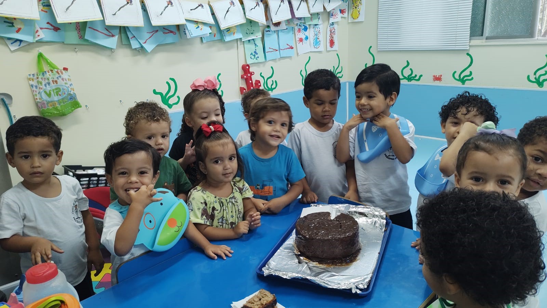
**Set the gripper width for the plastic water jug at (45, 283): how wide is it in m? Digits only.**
0.11

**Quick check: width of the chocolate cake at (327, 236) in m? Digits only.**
0.21

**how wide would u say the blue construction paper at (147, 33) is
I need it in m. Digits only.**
0.18

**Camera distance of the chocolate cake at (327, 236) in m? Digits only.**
1.39

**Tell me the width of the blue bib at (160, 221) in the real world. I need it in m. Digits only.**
0.20

